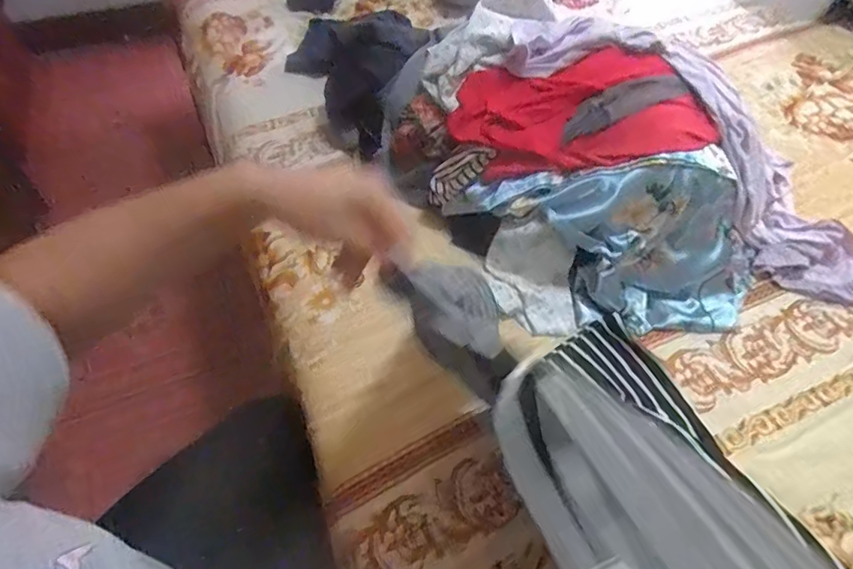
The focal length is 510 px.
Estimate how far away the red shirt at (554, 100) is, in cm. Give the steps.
Opposite edges: (455, 141), (695, 96)
Actual span ≈ 33.1 cm
Span in the image = √((695 − 455)² + (141 − 96)²) = 244 px
Distance from the camera = focal length × actual span ÷ span in the image = 510 × 33.1 ÷ 244 = 69.2 cm
